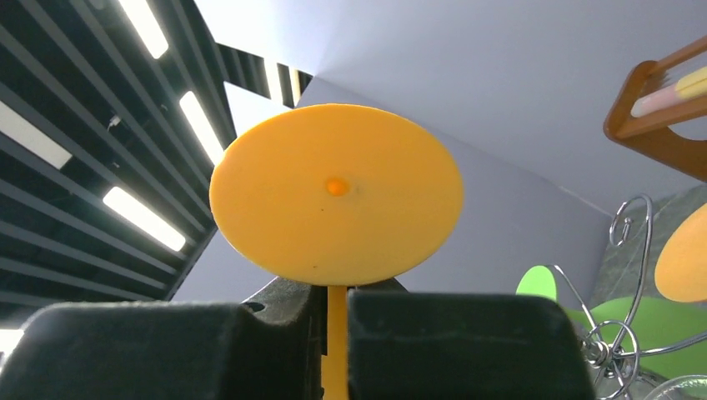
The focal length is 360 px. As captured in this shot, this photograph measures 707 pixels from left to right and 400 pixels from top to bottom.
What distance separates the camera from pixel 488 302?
0.112ft

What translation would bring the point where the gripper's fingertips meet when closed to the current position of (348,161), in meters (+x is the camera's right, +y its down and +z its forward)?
(0.002, -0.030, -0.043)

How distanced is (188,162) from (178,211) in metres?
0.42

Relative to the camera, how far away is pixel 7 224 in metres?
1.67

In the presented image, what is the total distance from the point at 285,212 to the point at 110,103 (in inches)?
86.97

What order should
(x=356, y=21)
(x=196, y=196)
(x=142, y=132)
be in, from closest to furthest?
(x=356, y=21) < (x=142, y=132) < (x=196, y=196)

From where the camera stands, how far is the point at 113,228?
2322 millimetres

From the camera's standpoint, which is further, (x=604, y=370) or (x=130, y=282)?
(x=130, y=282)

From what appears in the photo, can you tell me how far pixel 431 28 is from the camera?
68.6 cm

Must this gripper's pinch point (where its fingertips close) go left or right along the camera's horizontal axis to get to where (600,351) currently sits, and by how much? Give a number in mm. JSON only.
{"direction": "right", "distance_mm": 171}

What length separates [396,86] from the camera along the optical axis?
886mm

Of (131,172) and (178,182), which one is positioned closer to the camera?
(131,172)

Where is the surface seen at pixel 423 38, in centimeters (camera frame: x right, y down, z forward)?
(12.6, -31.8, 71.8)

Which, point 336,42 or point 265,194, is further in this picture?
point 336,42

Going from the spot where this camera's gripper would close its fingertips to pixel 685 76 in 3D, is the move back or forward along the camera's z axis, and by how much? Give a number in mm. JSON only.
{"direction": "forward", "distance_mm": 227}

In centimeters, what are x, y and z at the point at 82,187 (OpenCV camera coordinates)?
(-145.9, -6.0, 187.8)

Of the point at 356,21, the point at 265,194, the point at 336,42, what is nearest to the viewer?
the point at 265,194

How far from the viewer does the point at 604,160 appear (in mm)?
785

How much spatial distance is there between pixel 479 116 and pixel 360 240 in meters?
0.83

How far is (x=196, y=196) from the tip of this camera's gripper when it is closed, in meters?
3.10

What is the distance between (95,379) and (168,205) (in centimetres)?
301.4

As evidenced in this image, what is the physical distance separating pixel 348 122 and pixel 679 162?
0.53 m

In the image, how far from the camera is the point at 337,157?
106 millimetres

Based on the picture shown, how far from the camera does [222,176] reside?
10.0 centimetres

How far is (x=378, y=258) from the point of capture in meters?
0.09

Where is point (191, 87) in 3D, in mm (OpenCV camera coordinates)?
(-1101, -721, 2345)

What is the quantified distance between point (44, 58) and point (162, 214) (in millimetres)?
1388
